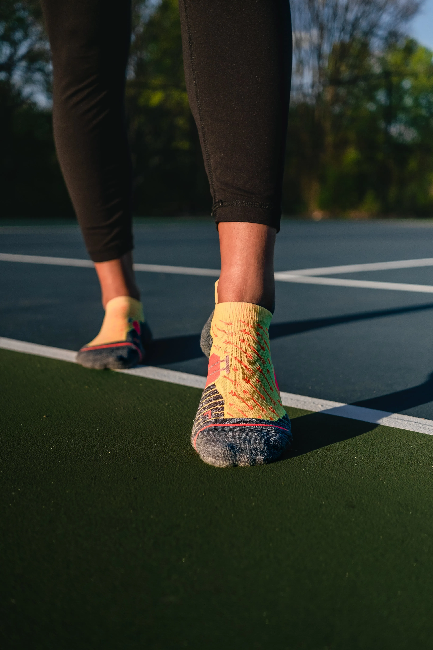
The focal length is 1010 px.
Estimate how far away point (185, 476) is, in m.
0.915
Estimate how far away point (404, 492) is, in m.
0.879
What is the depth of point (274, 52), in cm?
100.7
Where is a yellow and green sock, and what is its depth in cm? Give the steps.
Position in the image: (240, 392)
Edge pixels: (240, 302), (240, 465)
Apparent span = 465 - 302 = 163 px
Physical span: about 16.0 cm
Distance from the camera = focal length * physical span / apparent span = 1010 * 16.0 / 163 = 99.1 cm
